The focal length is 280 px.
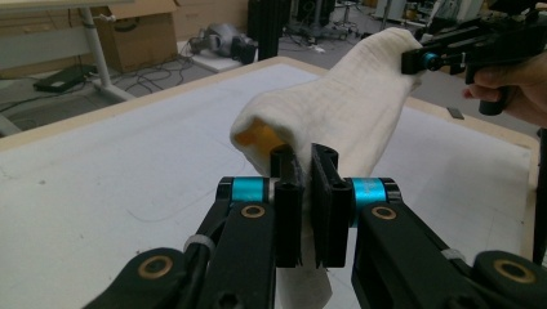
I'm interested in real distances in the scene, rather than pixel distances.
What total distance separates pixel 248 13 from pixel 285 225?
143.91 inches

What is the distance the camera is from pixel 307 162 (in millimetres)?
113

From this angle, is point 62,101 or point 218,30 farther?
point 218,30

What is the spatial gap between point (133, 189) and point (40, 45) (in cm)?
173.4

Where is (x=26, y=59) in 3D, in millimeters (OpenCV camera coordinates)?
(-1301, -496, 1467)

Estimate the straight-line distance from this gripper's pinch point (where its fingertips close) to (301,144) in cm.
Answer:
1.0

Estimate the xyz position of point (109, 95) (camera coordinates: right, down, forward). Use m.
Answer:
(-1.073, -0.378, 1.822)

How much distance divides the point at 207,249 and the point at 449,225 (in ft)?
1.001

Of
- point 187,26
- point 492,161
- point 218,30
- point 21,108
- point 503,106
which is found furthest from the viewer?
point 187,26

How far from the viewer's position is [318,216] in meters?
0.094

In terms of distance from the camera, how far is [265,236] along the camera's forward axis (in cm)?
6.2

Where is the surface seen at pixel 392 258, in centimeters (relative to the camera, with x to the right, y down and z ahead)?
(2.4, 2.1, 5.5)

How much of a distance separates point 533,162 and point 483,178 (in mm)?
114

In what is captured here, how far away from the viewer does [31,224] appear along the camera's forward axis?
10.01 inches

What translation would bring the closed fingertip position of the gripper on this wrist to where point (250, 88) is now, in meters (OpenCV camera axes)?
(-0.052, -0.132, 0.426)

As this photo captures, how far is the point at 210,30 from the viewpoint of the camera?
260.9 centimetres

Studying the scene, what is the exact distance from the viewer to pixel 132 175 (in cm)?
31.7

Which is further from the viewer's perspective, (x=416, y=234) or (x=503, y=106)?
(x=503, y=106)

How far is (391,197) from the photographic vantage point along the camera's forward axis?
0.274ft

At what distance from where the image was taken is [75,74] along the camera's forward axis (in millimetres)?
2005

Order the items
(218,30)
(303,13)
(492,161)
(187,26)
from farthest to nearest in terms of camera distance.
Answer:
(303,13) → (187,26) → (218,30) → (492,161)

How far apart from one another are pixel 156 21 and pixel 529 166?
251.3 cm

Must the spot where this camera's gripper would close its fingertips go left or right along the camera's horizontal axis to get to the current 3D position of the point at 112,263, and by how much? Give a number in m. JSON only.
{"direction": "left", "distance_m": 0.143}

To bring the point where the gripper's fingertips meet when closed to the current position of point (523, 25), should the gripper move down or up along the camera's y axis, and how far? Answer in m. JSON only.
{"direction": "up", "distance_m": 0.128}

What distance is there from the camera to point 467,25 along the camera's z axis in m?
0.308

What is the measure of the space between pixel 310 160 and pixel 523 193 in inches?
14.73

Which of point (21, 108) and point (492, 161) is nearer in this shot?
point (492, 161)
